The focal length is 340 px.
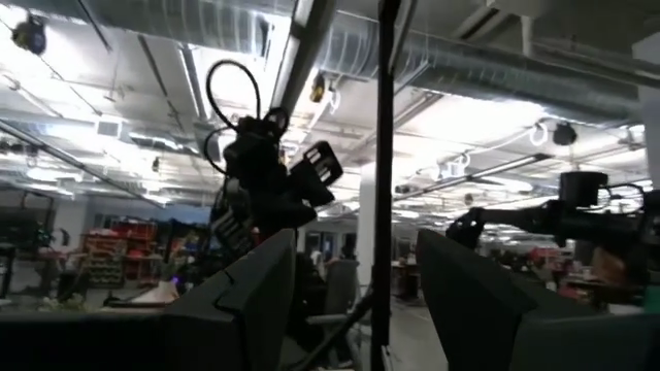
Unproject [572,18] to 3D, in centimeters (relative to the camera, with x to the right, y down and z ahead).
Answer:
(184.4, -130.8, 253.1)

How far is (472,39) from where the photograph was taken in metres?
2.980

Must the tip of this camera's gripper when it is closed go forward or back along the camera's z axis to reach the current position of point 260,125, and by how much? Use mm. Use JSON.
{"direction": "forward", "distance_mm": 338}

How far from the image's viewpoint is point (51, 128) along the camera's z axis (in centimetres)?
517.4

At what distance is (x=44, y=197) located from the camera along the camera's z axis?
559.4 centimetres

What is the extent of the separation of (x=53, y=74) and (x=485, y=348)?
5.516m

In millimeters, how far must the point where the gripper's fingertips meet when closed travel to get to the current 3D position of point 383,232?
734

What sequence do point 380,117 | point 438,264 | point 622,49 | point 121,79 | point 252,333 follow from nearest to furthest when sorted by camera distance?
point 252,333 → point 438,264 → point 380,117 → point 622,49 → point 121,79

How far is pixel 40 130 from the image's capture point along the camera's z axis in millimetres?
5126

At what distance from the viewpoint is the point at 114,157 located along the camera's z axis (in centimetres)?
585.7

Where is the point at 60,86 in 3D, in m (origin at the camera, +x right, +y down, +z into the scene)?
(-3.613, -1.364, 4.391)

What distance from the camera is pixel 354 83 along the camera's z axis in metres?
3.907

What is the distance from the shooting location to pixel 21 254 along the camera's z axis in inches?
187.65

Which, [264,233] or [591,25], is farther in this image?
[591,25]

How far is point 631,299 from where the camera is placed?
3.169 meters

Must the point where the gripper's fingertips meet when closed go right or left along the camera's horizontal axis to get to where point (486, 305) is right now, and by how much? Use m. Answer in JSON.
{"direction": "right", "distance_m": 0.021}

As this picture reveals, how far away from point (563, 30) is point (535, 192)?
3.693 m

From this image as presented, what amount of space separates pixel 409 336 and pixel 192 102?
4679 mm

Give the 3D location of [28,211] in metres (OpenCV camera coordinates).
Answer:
(-4.741, 0.362, 5.157)

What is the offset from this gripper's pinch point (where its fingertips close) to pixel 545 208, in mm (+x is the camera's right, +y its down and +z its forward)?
(434, 23, 582)

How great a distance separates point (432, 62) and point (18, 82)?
5185 mm

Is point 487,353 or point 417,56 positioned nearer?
point 487,353

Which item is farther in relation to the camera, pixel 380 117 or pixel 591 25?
pixel 591 25

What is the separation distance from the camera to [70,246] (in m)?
5.421

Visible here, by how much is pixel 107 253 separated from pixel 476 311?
6690 mm

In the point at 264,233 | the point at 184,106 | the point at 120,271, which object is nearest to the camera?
the point at 264,233

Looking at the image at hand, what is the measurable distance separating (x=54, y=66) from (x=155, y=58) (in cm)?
121.7
